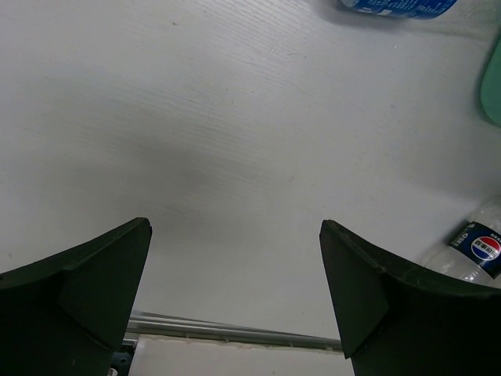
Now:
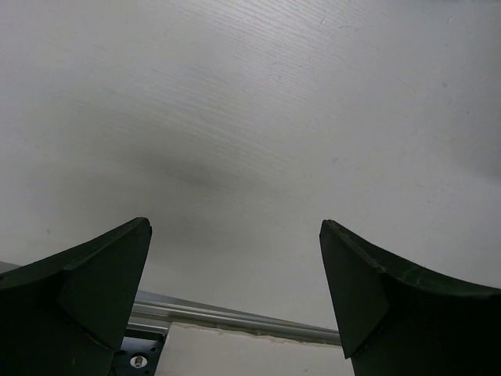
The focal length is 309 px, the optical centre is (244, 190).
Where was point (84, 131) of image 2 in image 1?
[40, 158]
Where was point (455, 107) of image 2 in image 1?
[404, 126]
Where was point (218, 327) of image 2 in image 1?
[187, 336]
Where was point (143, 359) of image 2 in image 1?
[113, 370]
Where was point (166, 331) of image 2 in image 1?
[135, 343]
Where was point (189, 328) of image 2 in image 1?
[158, 339]
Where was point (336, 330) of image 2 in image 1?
[301, 334]
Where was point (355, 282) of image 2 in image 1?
on the gripper
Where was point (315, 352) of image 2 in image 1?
[282, 355]
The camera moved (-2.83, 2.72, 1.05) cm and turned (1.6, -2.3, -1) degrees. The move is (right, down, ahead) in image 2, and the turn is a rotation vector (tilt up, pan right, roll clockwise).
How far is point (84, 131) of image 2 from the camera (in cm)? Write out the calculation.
Match in image 1: (40, 158)
Lens distortion: small
With the camera's turn undone = (40, 158) rotated by (-1.6, 2.3, 1) degrees = (58, 164)
Shift in y = 164 - 131 = 33 px
Pixels from centre = 164 - 190 = -26 px
Depth = (focal length × move down - pixels from centre × move ahead) / shift = (309 × 2.72 - (-26) × 1.05) / 33 = (840.48 - (-27.3)) / 33 = 867.78 / 33 = 26.3 cm
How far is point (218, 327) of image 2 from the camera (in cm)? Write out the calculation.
Match in image 1: (187, 336)
Lens distortion: small
With the camera's turn undone = (187, 336) rotated by (-1.6, 2.3, 1) degrees = (196, 345)
Shift in x = 196 - 218 = -22 px
Pixels from centre = 196 - 244 = -48 px
Depth = (focal length × move right - pixels from centre × move ahead) / shift = (309 × (-2.83) - (-48) × 1.05) / (-22) = (-874.47 - (-50.4)) / (-22) = -824.07 / (-22) = 37.5 cm
